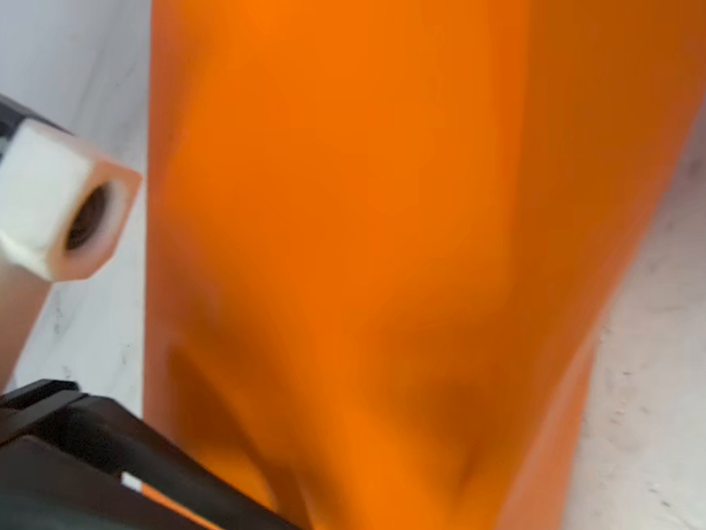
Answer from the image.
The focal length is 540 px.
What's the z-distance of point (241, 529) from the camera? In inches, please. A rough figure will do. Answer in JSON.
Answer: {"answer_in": 6}
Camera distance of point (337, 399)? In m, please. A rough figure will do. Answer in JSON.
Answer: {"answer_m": 0.13}
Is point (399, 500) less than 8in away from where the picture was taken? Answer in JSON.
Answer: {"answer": true}
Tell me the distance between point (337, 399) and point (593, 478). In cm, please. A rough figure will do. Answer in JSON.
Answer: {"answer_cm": 9}
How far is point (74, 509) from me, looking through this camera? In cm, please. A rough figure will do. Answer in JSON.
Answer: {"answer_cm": 11}
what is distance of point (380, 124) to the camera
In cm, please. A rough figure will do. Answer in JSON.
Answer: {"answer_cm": 11}
